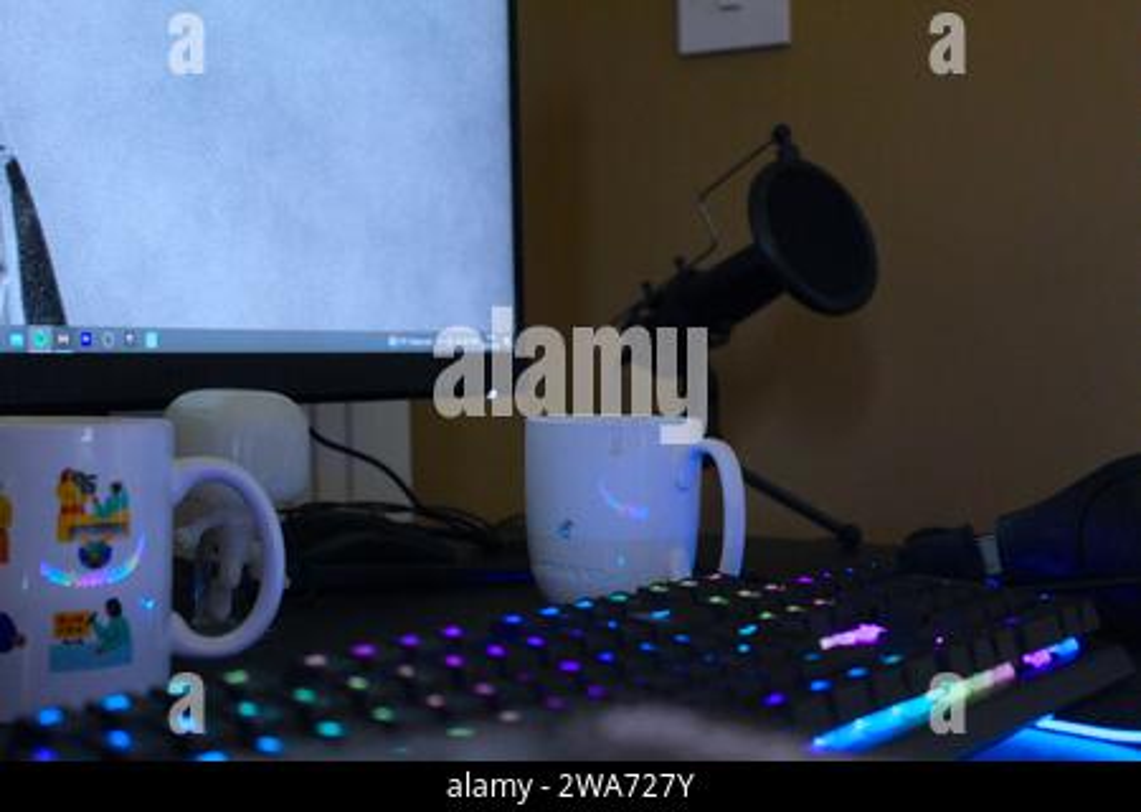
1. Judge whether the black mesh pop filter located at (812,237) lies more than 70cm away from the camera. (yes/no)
Yes
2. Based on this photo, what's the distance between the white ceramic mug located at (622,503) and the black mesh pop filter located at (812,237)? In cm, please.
It's about 32.4cm.
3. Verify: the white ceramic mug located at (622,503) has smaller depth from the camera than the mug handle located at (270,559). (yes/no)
No
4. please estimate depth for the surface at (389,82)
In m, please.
It's roughly 1.092m from the lens.
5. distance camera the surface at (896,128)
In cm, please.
Close to 125.5cm.
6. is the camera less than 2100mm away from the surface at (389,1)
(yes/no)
Yes
